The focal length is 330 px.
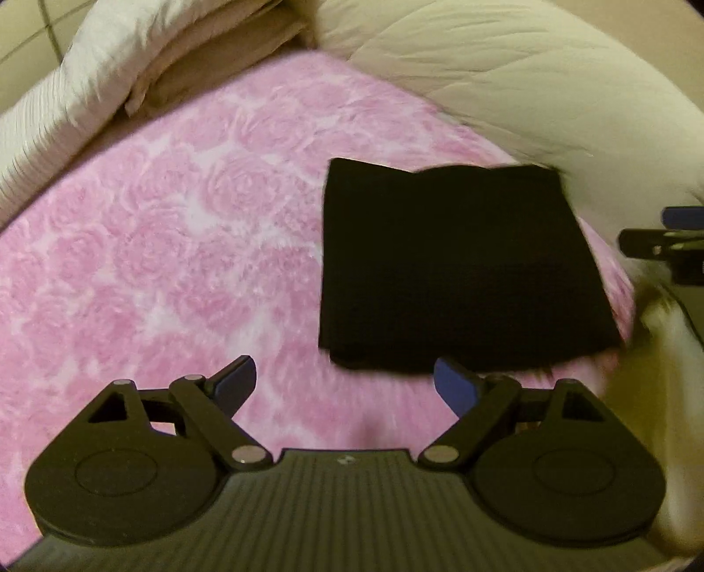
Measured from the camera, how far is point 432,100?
514 mm

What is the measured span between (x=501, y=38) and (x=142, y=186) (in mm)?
617

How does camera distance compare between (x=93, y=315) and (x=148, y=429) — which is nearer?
(x=148, y=429)

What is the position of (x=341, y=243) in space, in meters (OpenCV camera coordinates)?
(-0.002, -0.040, 0.321)

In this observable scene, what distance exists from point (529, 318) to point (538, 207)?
16.0 centimetres

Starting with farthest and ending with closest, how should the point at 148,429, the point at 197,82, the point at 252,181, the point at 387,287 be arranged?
the point at 197,82, the point at 252,181, the point at 387,287, the point at 148,429

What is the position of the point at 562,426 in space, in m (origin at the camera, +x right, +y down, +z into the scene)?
(0.053, 0.034, 0.060)

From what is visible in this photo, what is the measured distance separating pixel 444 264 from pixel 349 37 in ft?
1.866

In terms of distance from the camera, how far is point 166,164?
46.0cm

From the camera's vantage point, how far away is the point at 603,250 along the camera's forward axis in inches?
14.90

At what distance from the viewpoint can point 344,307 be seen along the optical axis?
11.48 inches

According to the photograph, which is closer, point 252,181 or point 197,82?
point 252,181

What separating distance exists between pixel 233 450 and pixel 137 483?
0.024 meters

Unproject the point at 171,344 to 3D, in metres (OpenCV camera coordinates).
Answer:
(-0.190, 0.067, 0.324)

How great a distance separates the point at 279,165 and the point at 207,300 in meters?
0.226

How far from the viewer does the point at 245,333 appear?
33.1 centimetres

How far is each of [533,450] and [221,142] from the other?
0.560 metres

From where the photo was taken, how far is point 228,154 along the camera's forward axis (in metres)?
0.467

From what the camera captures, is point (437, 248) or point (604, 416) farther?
point (437, 248)

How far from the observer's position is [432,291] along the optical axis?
0.989 ft

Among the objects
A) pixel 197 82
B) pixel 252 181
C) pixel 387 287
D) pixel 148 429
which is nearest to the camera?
pixel 148 429

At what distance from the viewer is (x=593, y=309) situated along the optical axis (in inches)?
11.86

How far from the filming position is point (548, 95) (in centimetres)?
35.3
